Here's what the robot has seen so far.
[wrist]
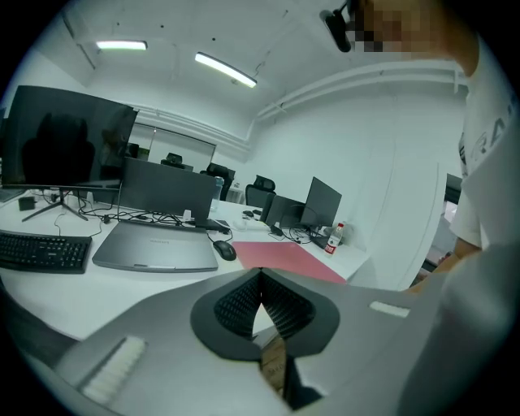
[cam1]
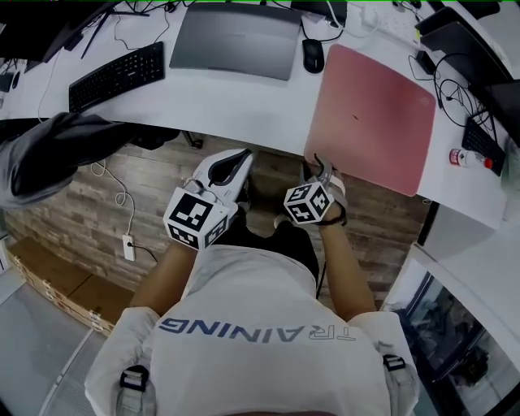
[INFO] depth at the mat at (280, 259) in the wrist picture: 1.7 feet
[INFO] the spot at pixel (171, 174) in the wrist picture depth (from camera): 1.6 feet
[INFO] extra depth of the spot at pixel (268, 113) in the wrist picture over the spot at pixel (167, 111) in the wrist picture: 2.3 feet
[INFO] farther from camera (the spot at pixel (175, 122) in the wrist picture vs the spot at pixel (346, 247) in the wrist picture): The spot at pixel (175, 122) in the wrist picture
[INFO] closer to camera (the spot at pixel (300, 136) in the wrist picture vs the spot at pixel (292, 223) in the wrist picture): The spot at pixel (292, 223) in the wrist picture
